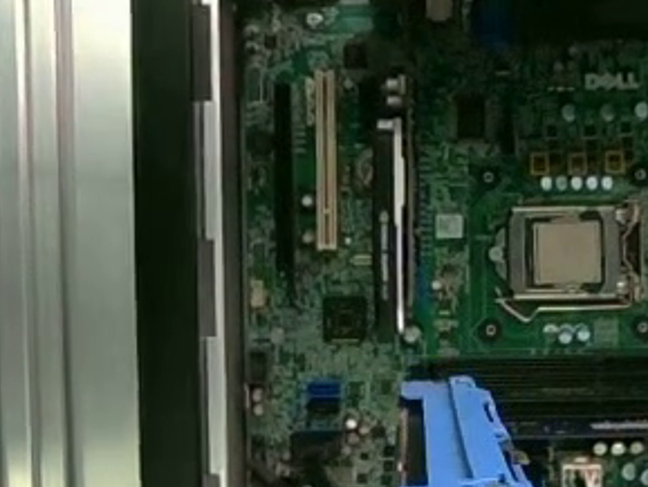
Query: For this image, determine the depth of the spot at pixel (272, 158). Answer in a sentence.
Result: The picture puts the spot at pixel (272, 158) at a depth of 43.8 centimetres.
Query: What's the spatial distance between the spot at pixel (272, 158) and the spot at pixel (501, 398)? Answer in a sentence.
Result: The distance separating the spot at pixel (272, 158) and the spot at pixel (501, 398) is roughly 16.1 centimetres.
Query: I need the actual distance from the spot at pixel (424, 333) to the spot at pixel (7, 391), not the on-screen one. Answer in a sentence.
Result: As the crow flies, the spot at pixel (424, 333) to the spot at pixel (7, 391) is 21.8 centimetres.
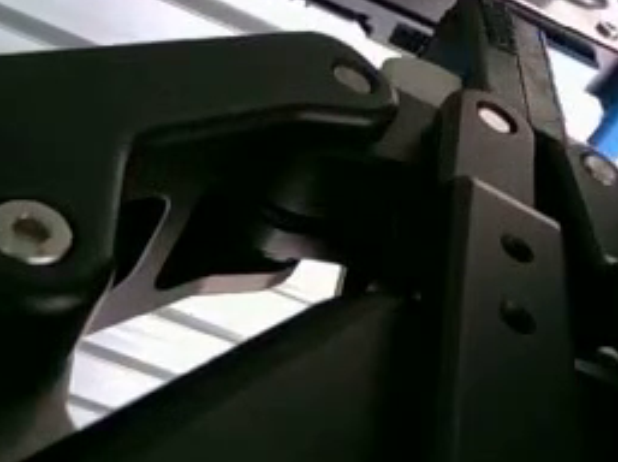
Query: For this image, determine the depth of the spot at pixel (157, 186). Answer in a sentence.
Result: The picture puts the spot at pixel (157, 186) at a depth of 9.7 centimetres.
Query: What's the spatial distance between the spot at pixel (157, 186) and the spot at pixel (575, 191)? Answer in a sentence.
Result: The distance separating the spot at pixel (157, 186) and the spot at pixel (575, 191) is roughly 5.1 centimetres.
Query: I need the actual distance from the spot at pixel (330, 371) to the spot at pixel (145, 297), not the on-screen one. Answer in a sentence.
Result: As the crow flies, the spot at pixel (330, 371) to the spot at pixel (145, 297) is 3.0 centimetres.
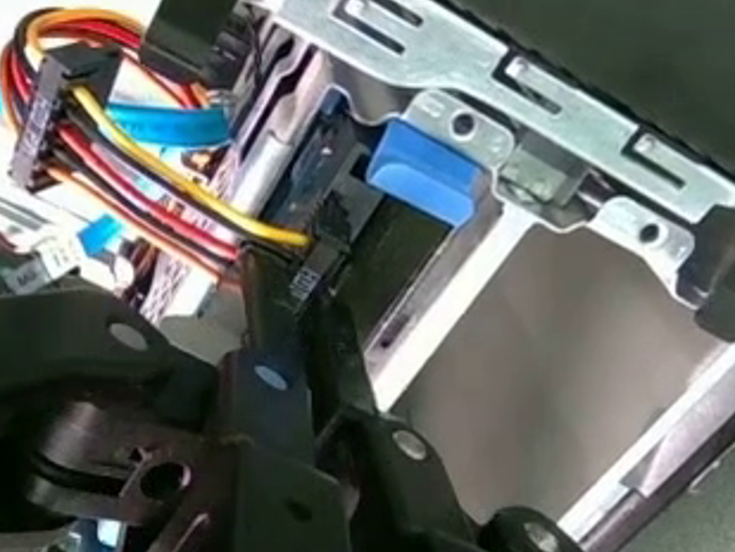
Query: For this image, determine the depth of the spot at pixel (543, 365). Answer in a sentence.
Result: The picture puts the spot at pixel (543, 365) at a depth of 25.1 centimetres.
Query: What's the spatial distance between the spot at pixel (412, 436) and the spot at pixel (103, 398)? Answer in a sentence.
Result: The distance separating the spot at pixel (412, 436) and the spot at pixel (103, 398) is roughly 4.5 centimetres.
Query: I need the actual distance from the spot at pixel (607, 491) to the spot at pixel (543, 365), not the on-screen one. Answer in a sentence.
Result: As the crow flies, the spot at pixel (607, 491) to the spot at pixel (543, 365) is 8.1 centimetres.
